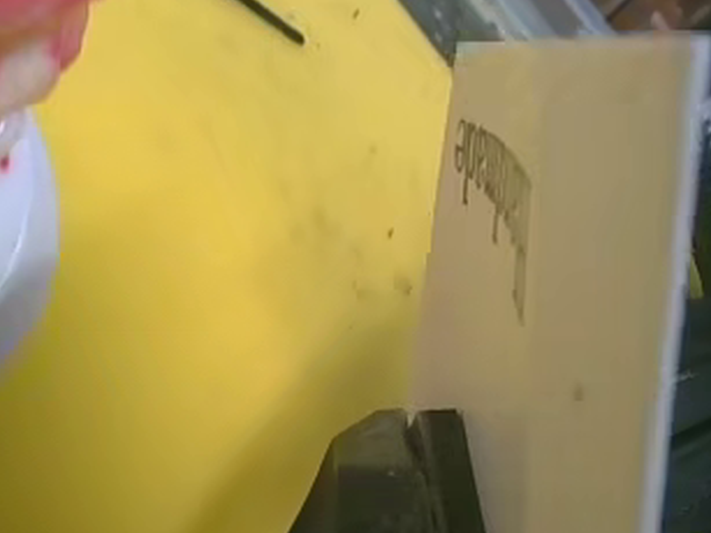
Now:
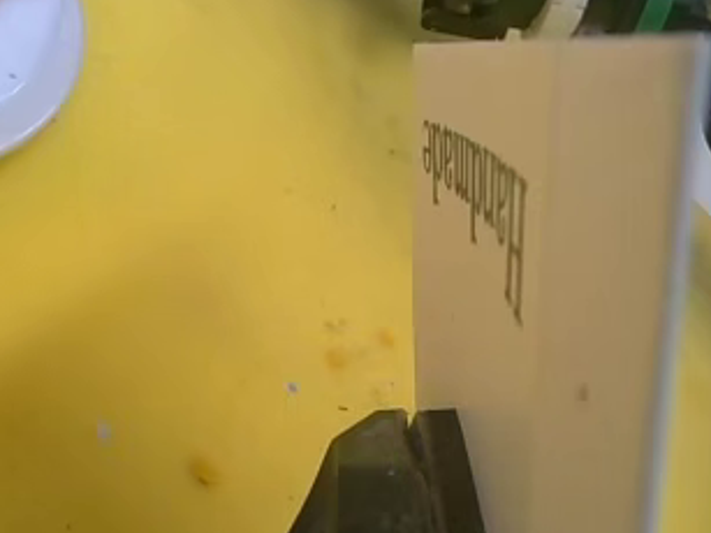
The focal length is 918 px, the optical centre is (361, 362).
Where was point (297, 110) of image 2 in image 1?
[268, 256]
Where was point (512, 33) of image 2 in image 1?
hidden
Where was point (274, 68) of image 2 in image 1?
[244, 207]
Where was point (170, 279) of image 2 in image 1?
[146, 496]
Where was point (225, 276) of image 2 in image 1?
[202, 481]
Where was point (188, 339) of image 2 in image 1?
out of view
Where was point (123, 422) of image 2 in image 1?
out of view
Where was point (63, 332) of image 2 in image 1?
out of view
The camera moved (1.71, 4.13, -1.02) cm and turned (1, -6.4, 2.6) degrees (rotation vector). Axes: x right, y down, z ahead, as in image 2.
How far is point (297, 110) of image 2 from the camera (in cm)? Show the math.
Match in image 1: (268, 256)
Lens distortion: small
Corrected for the turn = (268, 256) rotated by (-1, 6.4, -2.6) degrees = (367, 275)
Disparity in y = 275 - 110 = 165 px
Pixels from centre = 275 - 362 = -87 px
Depth = (focal length * move down - pixels from centre * move ahead) / disparity = (918 * 4.13 - (-87) * (-1.02)) / 165 = (3791.34 - 88.74) / 165 = 3702.6 / 165 = 22.4 cm
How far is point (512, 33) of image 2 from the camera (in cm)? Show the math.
Match in image 1: hidden, so can't triangulate
Depth by eye: about 26.7 cm
